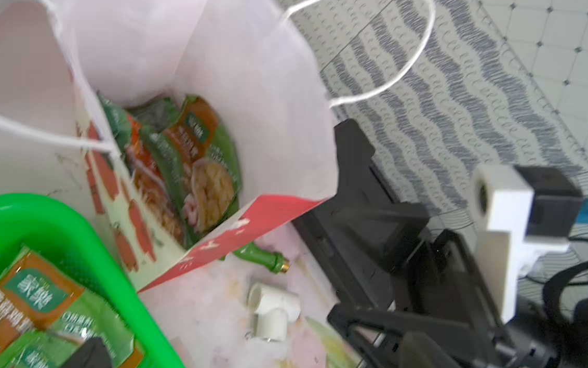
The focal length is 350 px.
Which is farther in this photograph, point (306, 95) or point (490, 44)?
point (490, 44)

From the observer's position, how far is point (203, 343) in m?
0.41

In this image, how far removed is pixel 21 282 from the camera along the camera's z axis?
0.917ft

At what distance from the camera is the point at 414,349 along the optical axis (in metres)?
0.10

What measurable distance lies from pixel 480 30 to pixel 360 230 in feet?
1.27

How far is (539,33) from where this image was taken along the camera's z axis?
0.49 meters

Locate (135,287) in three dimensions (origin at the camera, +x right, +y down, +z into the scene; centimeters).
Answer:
(-13.8, 8.3, 29.4)

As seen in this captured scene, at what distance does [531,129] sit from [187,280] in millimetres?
524

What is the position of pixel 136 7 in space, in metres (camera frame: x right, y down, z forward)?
(-0.126, -0.132, 0.257)

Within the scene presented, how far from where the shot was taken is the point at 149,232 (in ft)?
0.70

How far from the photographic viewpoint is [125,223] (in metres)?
0.24

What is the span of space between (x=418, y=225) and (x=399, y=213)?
18mm

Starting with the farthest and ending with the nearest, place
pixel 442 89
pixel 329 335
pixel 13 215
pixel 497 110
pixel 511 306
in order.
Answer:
1. pixel 442 89
2. pixel 497 110
3. pixel 329 335
4. pixel 13 215
5. pixel 511 306

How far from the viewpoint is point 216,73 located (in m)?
0.34

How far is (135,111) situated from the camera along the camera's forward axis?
40.5 cm

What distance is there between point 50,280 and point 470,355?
1.030 ft

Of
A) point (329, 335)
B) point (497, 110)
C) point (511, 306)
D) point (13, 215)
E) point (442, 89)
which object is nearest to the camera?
point (511, 306)

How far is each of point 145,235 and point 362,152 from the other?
1.377 feet

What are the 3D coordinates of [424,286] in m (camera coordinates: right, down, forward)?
(0.100, 0.073, 0.294)

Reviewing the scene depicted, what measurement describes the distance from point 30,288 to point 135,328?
0.10m

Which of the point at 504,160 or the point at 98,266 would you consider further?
the point at 504,160

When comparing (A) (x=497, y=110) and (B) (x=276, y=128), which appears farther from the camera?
(A) (x=497, y=110)

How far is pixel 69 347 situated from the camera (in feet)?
0.94
